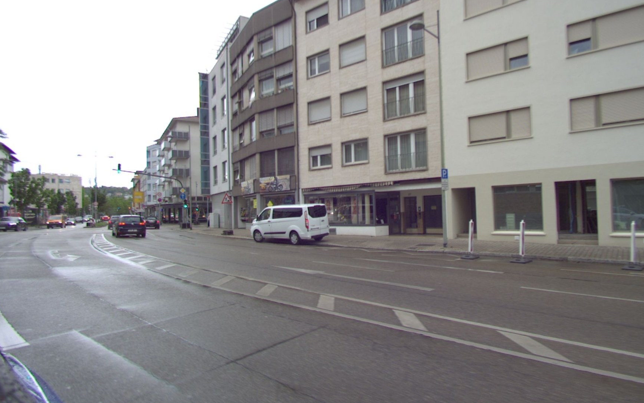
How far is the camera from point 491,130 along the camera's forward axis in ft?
54.9

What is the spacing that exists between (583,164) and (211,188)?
3356 cm

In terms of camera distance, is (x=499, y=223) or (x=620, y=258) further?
(x=499, y=223)

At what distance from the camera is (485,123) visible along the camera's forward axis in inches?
665

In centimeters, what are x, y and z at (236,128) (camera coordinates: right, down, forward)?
(-730, -603, 3175)

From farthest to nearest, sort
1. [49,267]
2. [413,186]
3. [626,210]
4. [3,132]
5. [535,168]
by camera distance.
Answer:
[3,132] → [413,186] → [535,168] → [626,210] → [49,267]

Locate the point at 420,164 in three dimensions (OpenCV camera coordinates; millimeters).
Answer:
(5174, -1904, 19227)

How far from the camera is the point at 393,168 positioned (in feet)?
66.4

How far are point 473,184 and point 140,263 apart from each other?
14068mm

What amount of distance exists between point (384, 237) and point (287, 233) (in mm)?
5323

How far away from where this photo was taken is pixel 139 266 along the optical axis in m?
10.5

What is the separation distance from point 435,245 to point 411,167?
4759mm

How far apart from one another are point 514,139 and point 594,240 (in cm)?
499

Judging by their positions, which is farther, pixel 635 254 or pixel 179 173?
pixel 179 173

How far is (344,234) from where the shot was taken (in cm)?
2234

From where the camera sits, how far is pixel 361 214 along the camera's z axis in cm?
2220

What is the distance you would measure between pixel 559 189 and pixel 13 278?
62.4ft

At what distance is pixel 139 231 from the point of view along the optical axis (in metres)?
23.9

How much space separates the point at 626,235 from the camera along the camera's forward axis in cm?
1356

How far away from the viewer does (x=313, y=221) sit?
18441mm

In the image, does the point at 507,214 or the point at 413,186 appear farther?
the point at 413,186

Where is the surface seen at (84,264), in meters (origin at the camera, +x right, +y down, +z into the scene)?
(-6.95, 1.81, 11.00)

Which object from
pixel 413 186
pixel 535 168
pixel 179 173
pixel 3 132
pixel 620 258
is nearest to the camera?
pixel 620 258
